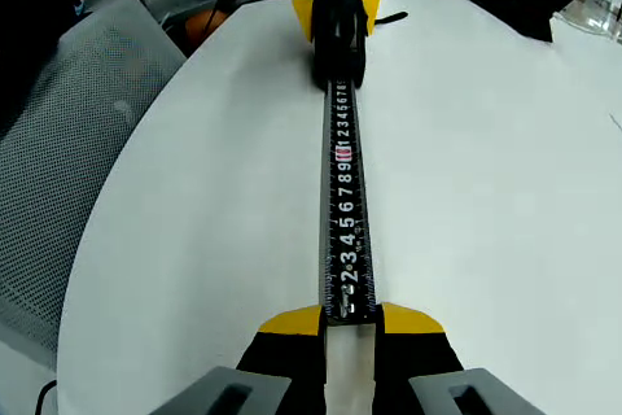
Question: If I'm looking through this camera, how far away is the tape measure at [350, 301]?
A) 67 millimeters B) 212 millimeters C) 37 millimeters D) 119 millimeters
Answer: D

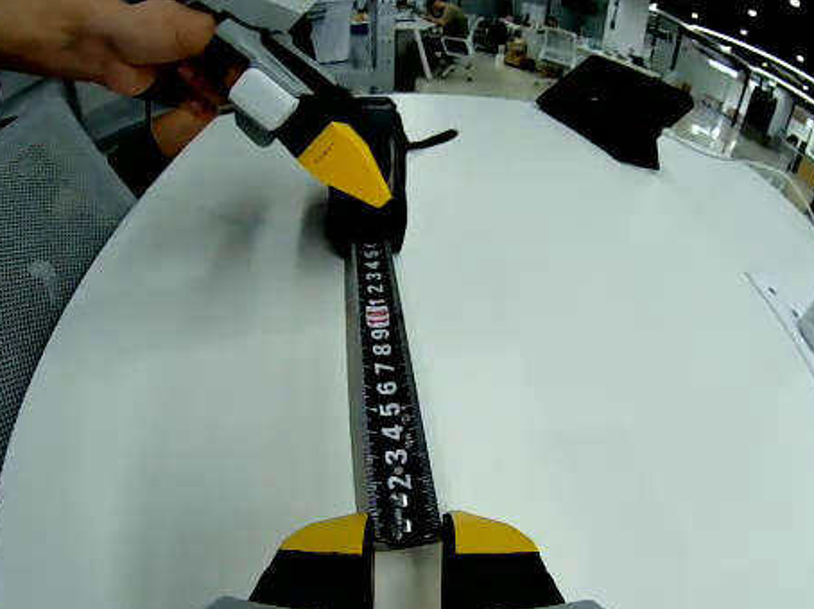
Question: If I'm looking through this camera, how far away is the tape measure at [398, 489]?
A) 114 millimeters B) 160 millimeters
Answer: A

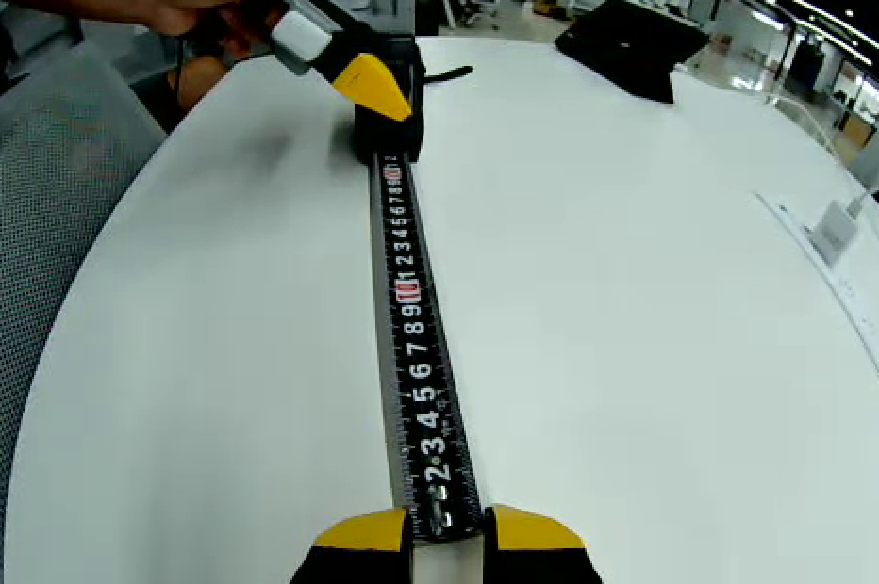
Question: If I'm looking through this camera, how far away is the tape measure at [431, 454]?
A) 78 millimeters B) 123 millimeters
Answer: B

